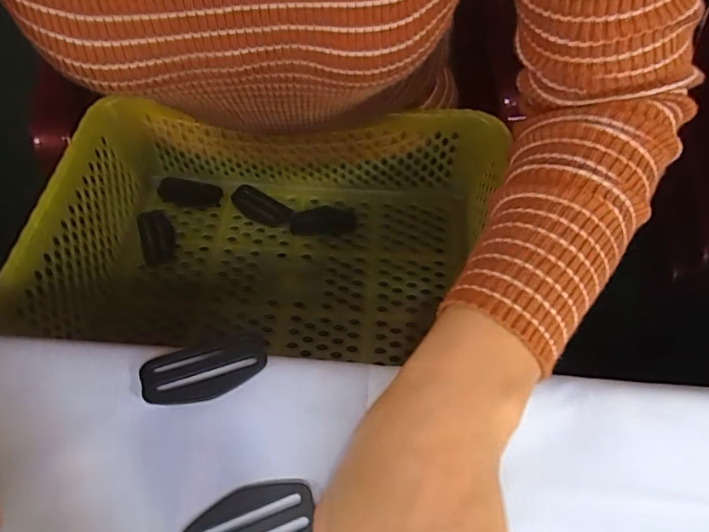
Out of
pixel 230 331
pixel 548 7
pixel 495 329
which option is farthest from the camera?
pixel 230 331

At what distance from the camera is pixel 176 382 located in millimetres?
250

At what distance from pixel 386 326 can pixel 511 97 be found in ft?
0.879

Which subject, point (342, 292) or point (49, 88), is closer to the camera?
point (342, 292)

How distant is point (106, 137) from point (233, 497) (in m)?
0.348

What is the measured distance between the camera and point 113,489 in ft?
0.757

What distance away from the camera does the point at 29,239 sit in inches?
14.27

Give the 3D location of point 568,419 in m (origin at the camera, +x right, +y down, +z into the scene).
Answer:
(0.104, 0.074, 0.248)

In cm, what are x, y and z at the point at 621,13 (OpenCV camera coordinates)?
(11.7, -11.0, 22.4)

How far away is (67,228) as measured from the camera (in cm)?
39.9

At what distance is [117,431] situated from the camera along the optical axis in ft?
0.790

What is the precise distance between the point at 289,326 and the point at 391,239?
12.5 centimetres

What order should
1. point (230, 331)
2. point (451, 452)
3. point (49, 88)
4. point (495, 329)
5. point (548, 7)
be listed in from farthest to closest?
1. point (49, 88)
2. point (230, 331)
3. point (548, 7)
4. point (495, 329)
5. point (451, 452)

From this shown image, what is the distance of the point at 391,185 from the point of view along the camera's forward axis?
49.4 cm

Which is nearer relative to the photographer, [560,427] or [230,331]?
[560,427]

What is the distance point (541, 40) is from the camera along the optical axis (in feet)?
0.843

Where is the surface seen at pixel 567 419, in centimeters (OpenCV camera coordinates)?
(10.3, 7.4, 24.8)

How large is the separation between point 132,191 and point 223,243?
0.099 meters

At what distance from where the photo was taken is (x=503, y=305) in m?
0.212

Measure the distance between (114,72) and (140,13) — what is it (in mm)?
36

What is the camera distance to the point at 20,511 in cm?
22.4

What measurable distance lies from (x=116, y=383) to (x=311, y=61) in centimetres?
18.4
